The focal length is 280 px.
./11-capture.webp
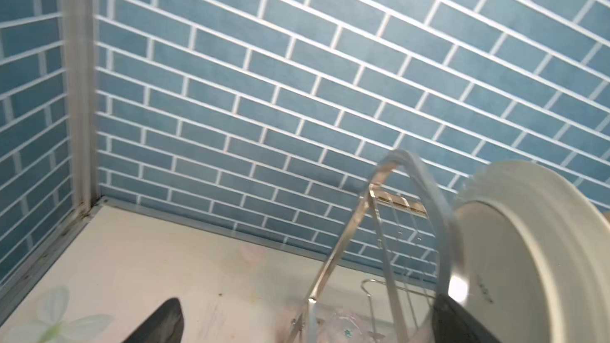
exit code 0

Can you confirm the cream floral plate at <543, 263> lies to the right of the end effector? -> Yes
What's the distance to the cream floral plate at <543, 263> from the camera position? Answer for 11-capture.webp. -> As far as I can tell, the cream floral plate at <543, 263> is 6.9 in from the camera.
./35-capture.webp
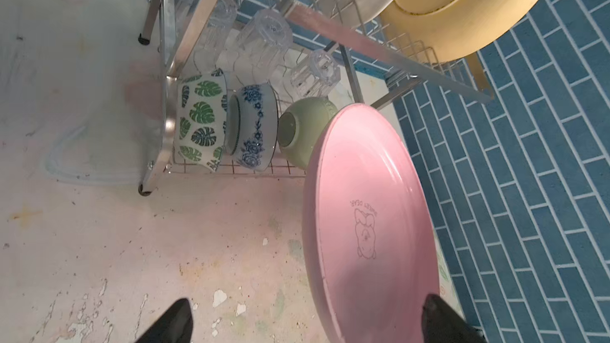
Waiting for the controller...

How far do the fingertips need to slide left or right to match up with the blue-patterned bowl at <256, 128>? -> The left/right gap between the gripper fingers and the blue-patterned bowl at <256, 128> measures 2.3 in to the left.
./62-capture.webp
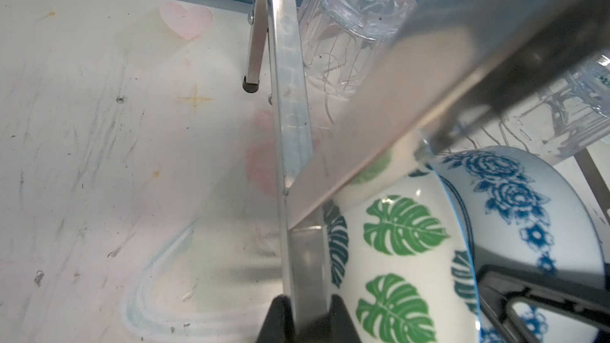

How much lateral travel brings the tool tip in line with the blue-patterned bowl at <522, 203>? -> The side offset from the fingertips to the blue-patterned bowl at <522, 203> works out to 3.8 in to the right.
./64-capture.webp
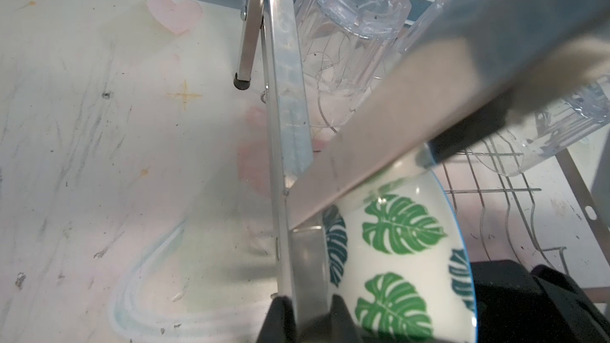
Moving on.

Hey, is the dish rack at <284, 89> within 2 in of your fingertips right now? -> No
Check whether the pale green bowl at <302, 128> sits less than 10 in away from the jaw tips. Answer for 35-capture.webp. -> No
